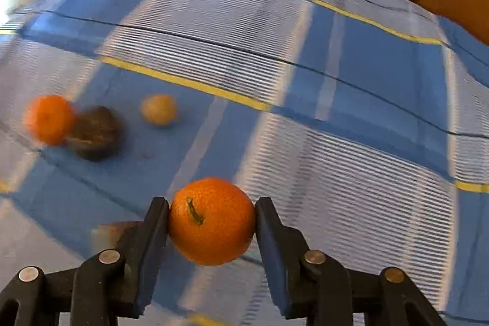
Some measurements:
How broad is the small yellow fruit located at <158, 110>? approx. 3 centimetres
